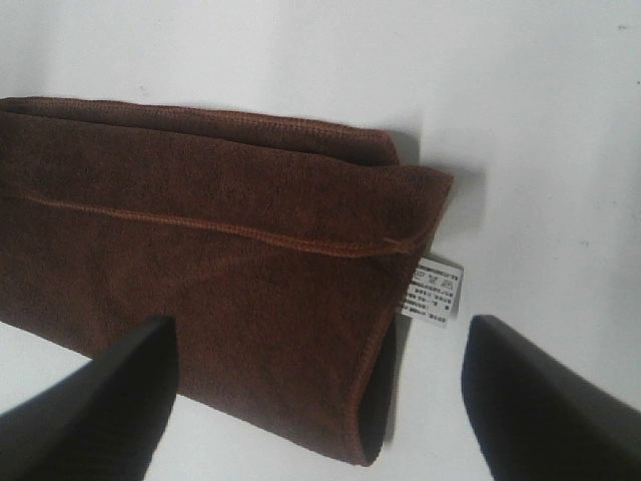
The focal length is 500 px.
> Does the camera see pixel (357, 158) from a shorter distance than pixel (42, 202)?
yes
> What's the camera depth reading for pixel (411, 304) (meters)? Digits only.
0.207
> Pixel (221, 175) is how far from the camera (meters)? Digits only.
0.234
